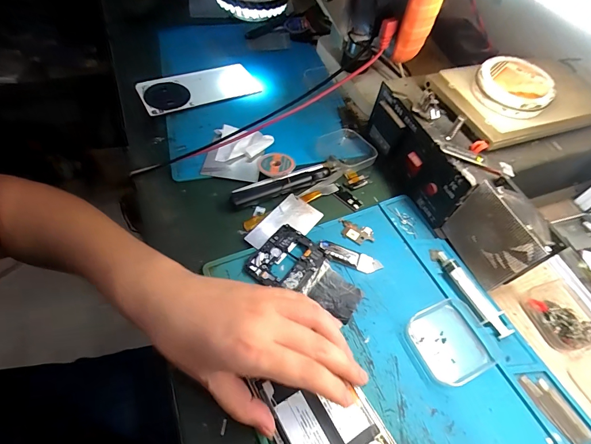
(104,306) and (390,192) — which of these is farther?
(104,306)

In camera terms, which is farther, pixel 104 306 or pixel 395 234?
pixel 104 306

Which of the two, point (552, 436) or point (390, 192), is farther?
point (390, 192)

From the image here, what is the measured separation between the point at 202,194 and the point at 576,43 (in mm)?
506

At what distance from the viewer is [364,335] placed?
0.29 metres

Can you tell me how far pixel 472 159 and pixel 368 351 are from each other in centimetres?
20.1

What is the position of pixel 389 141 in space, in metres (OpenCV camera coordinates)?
(0.110, -0.094, 0.383)

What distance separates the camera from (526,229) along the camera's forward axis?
0.883ft

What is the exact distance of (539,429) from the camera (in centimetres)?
26.3

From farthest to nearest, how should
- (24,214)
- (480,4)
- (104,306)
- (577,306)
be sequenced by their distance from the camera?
(104,306), (480,4), (577,306), (24,214)

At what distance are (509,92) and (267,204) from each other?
0.869 feet

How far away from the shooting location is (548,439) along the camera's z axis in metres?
0.26

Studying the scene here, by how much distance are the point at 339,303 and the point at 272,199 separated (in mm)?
135

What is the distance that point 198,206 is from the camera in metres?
0.37

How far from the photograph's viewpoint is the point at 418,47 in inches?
11.93

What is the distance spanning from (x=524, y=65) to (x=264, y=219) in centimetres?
31.4

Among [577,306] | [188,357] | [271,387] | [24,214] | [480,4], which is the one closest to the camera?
[188,357]

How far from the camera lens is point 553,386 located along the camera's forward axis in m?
0.28

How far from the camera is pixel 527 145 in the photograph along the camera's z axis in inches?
13.05

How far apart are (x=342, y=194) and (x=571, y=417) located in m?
0.28

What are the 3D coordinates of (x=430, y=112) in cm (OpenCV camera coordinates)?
(13.9, -11.2, 33.7)

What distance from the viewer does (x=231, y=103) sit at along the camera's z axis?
45.8 cm

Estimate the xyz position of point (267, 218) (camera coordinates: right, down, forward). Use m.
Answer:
(-0.030, -0.004, 0.352)
